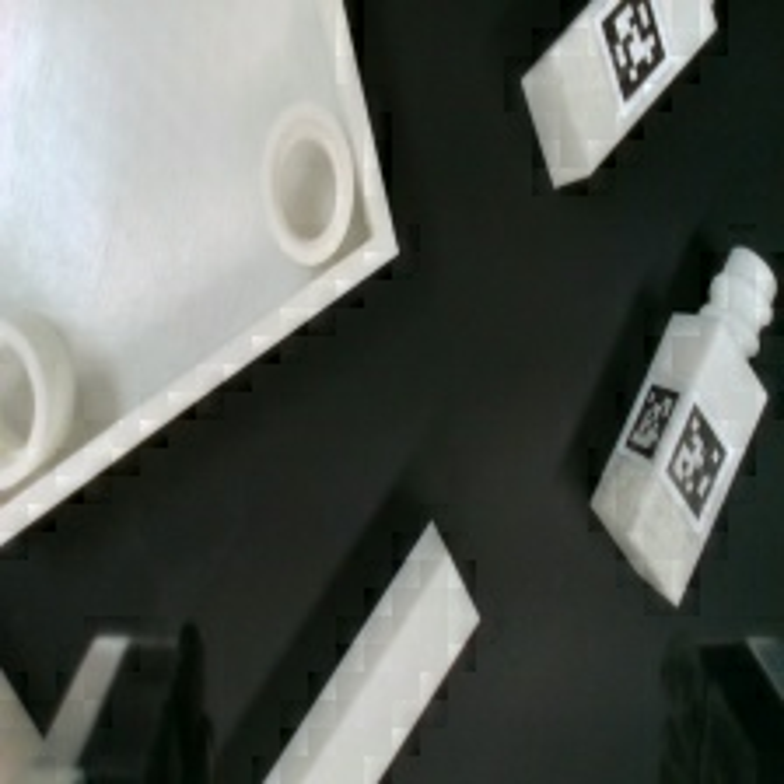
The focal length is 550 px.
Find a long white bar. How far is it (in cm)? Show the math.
Location: (418, 631)
Opposite edges: (347, 652), (426, 703)
Apparent size = √((426 − 347)² + (703 − 652)²) = 94 px
Actual size ≈ 3.6 cm
Distance = focal length × actual size / apparent size = 550 × 3.6 / 94 = 21.1 cm
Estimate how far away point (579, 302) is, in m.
0.25
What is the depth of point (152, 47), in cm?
21.1
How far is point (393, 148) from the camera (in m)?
0.23
